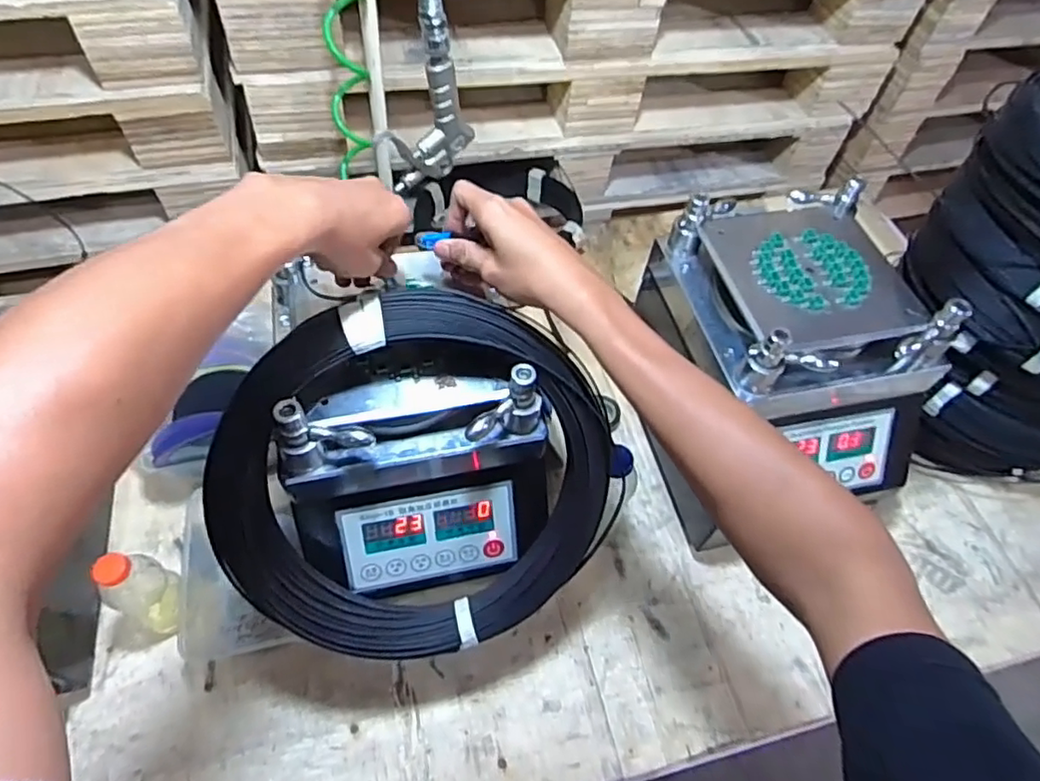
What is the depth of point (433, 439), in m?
0.491
